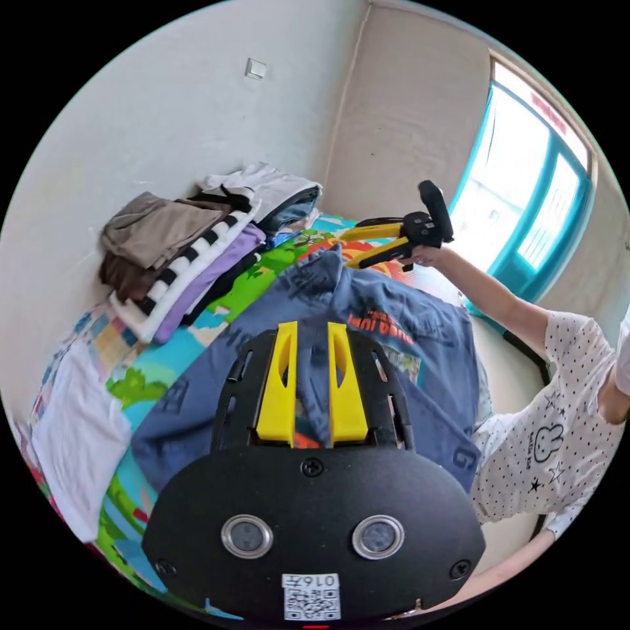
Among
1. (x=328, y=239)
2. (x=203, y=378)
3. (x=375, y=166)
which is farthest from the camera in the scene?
(x=375, y=166)

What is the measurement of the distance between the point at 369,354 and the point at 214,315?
14.63 inches

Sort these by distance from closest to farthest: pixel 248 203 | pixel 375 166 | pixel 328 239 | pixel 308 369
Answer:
pixel 308 369
pixel 248 203
pixel 328 239
pixel 375 166

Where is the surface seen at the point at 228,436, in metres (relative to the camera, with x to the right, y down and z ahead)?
(-0.034, 0.043, 0.057)

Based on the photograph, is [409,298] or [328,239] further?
[328,239]

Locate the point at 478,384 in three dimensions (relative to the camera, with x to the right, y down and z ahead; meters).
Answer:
(0.396, 0.154, 0.335)

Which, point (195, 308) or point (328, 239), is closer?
point (195, 308)

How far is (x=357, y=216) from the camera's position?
57.25 inches

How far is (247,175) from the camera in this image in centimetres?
52.4

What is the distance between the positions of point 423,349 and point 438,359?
0.141 ft

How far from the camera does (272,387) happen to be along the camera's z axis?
3.06 inches

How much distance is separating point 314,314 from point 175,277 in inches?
11.44

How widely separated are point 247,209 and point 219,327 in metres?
0.307

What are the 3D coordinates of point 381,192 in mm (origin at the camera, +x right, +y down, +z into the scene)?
(528, -1063, 1249)

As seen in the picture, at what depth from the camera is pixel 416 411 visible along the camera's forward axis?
0.274 metres

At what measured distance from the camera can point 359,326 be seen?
0.394 metres

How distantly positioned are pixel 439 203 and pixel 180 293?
47.6 centimetres

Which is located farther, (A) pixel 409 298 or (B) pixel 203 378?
(A) pixel 409 298

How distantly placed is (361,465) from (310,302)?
14.19 inches

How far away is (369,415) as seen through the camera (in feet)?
0.217

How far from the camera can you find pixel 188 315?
32.8cm

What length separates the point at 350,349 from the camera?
9.7 cm

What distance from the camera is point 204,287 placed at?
34.8 cm
